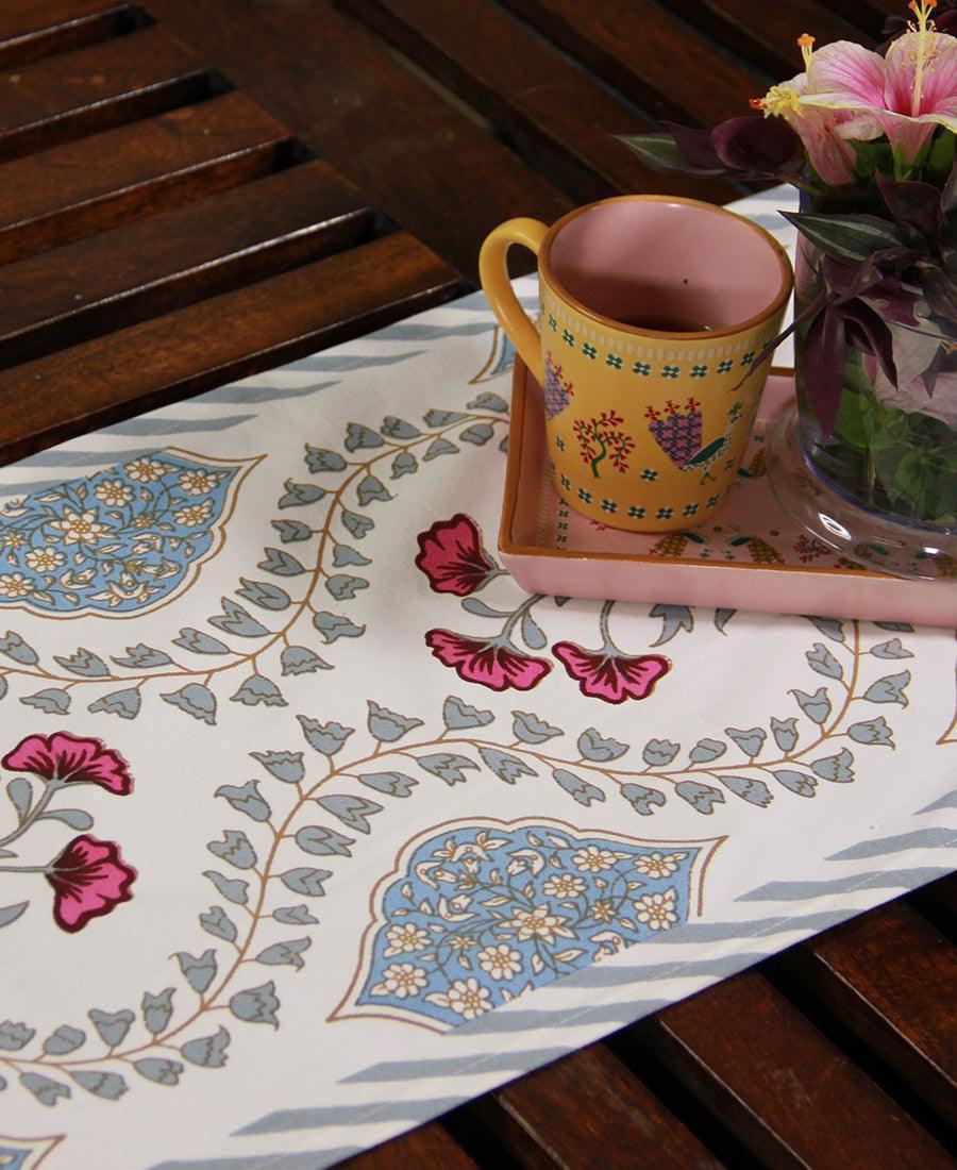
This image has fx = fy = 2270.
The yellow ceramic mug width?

0.08 m

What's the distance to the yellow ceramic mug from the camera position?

0.68 m

